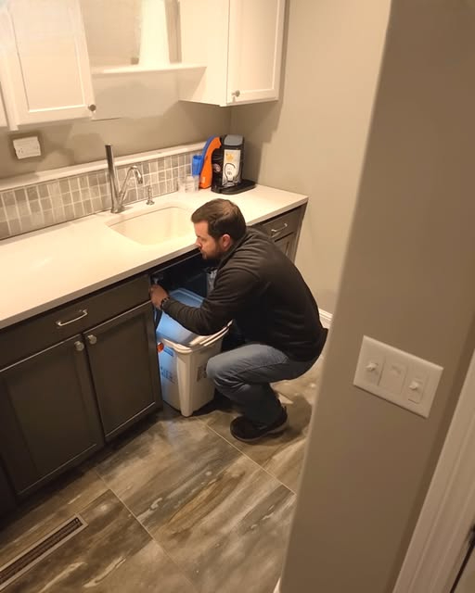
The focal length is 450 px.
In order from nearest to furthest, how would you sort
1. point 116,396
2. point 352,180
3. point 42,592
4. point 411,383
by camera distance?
point 411,383, point 42,592, point 116,396, point 352,180

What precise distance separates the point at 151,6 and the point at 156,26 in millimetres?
79

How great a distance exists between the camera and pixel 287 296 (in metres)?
1.82

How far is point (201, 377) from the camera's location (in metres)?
2.15

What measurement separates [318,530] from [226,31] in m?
2.06

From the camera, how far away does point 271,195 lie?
2609 millimetres

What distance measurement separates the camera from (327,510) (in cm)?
110

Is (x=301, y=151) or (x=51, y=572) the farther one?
(x=301, y=151)

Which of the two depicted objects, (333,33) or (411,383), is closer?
(411,383)

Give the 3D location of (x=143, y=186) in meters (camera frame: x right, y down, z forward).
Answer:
(-0.50, -0.59, 2.38)

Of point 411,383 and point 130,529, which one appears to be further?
point 130,529

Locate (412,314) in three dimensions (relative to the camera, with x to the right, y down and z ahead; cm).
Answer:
(31, 3, 78)

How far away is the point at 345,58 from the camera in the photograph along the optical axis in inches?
87.8

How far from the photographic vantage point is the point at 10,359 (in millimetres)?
1470

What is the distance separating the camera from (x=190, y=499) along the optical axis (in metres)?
1.87

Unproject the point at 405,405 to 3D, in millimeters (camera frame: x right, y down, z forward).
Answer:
(322, 209, 854)

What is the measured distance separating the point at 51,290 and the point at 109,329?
293mm

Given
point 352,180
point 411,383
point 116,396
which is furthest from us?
point 352,180

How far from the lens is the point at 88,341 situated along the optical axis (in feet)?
5.52

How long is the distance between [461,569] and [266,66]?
7.46ft

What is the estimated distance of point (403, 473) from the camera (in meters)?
0.92

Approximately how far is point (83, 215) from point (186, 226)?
534mm

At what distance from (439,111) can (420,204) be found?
0.45 feet
